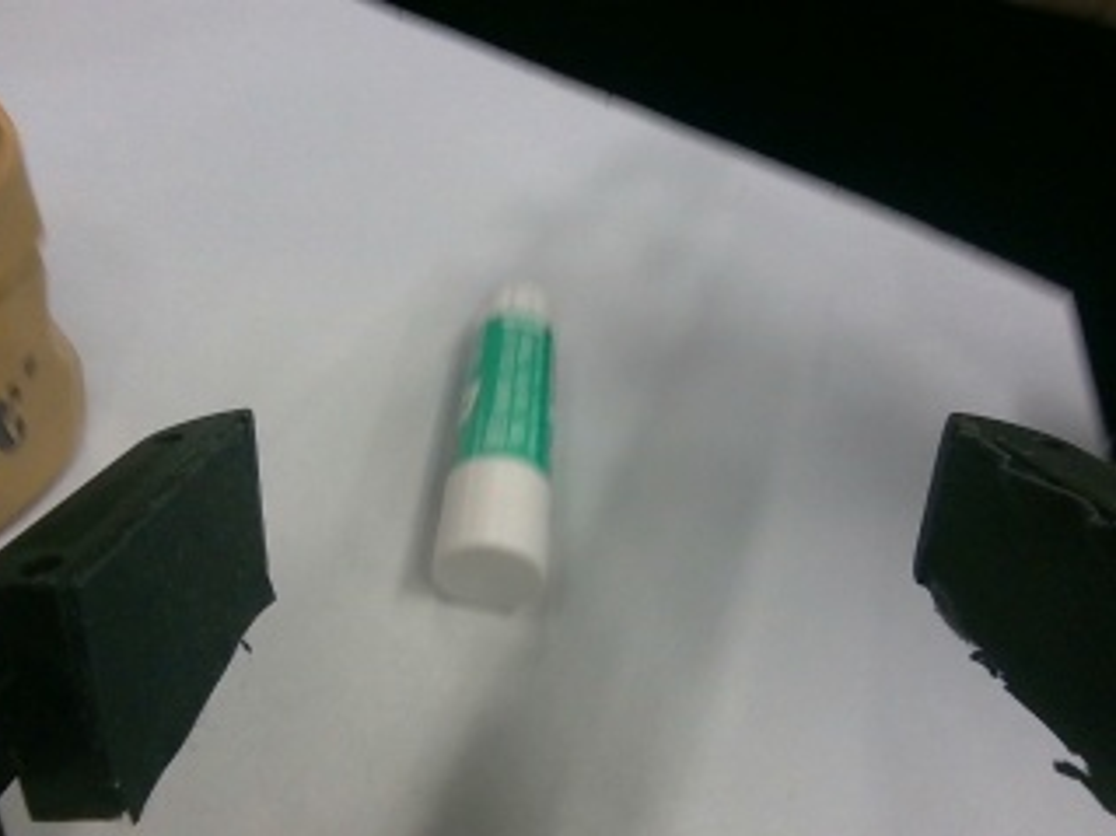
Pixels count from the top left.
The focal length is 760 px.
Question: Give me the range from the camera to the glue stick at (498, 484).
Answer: 17cm from the camera.

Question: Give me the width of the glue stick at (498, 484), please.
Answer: Probably around 2cm.

